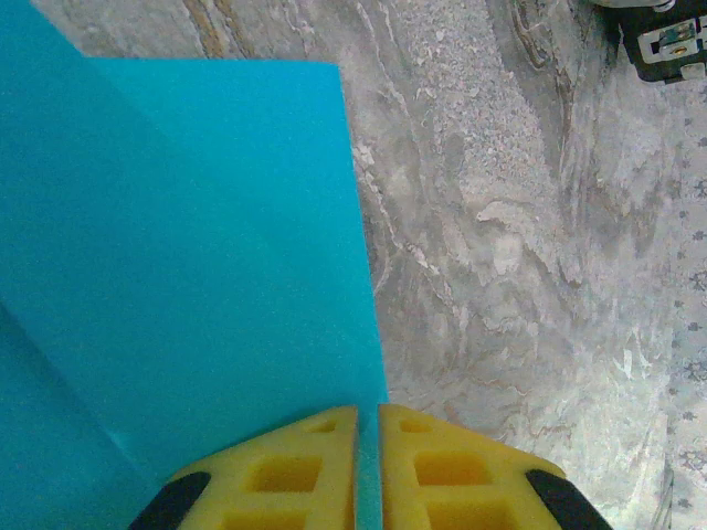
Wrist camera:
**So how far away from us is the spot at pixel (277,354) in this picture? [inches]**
3.2 inches or so.

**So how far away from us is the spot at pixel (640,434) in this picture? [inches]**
14.9 inches or so.

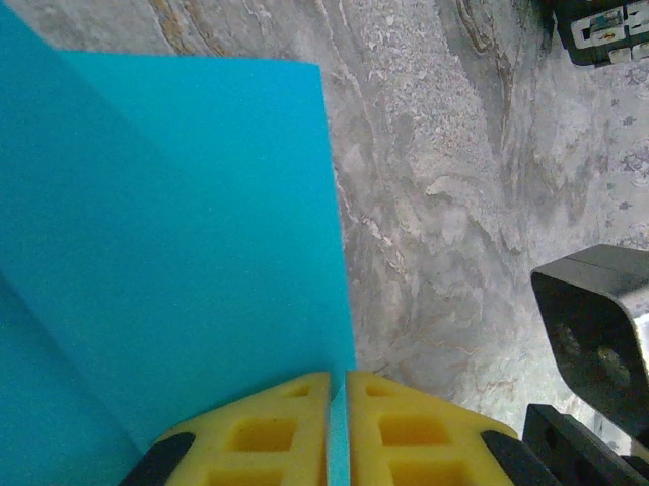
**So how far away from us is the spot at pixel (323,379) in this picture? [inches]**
3.3 inches or so.

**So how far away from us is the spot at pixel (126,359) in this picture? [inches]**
2.5 inches or so.

